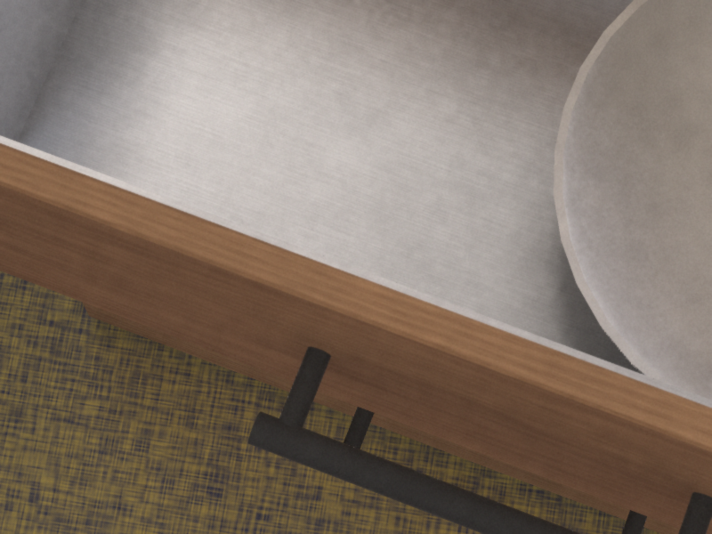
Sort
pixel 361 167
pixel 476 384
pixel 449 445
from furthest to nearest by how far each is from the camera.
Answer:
pixel 449 445, pixel 361 167, pixel 476 384

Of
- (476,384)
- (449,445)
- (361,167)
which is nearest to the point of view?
(476,384)

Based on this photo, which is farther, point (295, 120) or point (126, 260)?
point (295, 120)

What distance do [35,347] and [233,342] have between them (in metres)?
0.328

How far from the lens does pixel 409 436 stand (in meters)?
0.957

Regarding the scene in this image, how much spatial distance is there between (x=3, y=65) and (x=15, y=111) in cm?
3.5

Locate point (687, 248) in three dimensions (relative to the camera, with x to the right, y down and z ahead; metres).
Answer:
(0.116, -0.006, 0.708)

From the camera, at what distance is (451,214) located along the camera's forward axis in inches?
28.19

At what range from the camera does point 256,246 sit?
589mm

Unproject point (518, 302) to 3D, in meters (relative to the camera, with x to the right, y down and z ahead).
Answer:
(0.057, 0.012, 0.707)

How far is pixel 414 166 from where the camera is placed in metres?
0.721

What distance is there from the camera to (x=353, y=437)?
0.896 meters

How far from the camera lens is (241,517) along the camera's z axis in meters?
0.960

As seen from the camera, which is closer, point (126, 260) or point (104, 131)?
point (126, 260)

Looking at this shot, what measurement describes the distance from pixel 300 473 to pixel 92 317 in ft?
0.411

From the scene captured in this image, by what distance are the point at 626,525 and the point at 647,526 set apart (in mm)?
60

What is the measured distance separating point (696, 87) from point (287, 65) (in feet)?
0.478

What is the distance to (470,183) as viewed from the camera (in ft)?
2.360

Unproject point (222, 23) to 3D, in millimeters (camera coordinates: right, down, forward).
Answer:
(-49, -88, 737)

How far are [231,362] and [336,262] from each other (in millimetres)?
349

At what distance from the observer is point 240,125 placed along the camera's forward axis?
28.57 inches

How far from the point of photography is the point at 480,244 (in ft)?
2.339

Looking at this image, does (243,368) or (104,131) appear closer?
(104,131)
